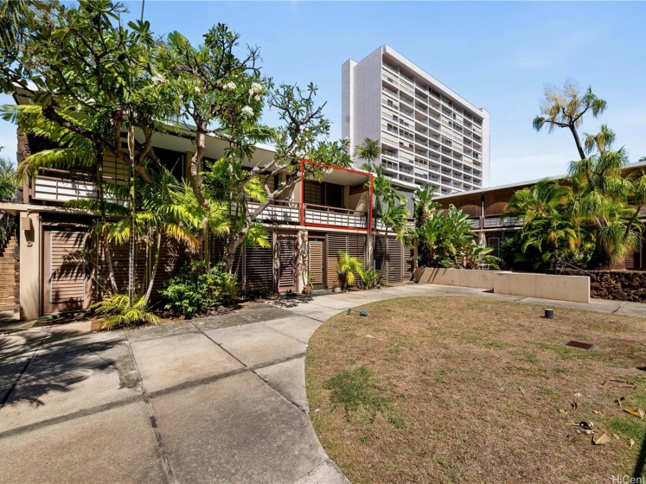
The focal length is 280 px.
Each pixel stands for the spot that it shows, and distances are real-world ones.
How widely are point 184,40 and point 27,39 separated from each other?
3.42m

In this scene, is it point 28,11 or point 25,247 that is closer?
point 28,11

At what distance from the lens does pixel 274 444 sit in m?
2.95

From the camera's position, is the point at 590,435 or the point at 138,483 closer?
the point at 138,483

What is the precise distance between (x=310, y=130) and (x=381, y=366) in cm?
830

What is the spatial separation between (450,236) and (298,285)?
10778 mm

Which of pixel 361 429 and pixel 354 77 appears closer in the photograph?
pixel 361 429

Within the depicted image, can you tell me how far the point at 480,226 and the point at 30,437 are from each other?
28197 mm

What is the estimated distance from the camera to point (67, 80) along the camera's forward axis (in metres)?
6.59

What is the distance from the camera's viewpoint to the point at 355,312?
9.21 meters

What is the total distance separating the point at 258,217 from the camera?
506 inches

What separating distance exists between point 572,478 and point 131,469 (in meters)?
4.00

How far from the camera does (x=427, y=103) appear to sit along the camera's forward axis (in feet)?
189

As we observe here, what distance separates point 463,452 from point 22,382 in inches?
250

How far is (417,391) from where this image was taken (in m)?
4.03

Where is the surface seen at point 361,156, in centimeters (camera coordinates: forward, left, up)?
(2072, -288, 639)

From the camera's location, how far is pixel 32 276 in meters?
8.26

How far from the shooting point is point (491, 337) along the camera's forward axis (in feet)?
21.9

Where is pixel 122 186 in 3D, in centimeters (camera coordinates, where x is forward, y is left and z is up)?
(790, 572, 159)

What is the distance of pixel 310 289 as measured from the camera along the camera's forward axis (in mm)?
13871

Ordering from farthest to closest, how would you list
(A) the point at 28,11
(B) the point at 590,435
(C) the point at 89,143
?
(C) the point at 89,143 → (A) the point at 28,11 → (B) the point at 590,435

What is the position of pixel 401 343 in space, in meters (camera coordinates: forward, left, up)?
(6.20, -1.74, -2.25)

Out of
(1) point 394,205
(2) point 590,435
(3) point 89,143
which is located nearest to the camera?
(2) point 590,435
